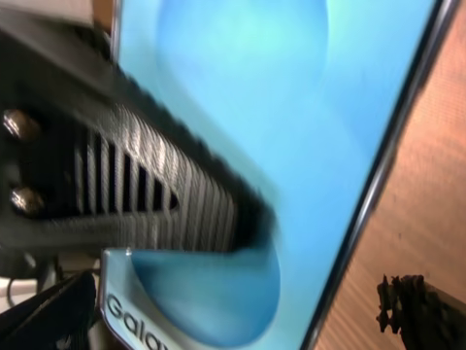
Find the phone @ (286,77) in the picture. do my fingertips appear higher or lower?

Lower.

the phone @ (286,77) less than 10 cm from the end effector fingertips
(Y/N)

Y.

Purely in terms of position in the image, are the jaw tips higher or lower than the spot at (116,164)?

Lower.

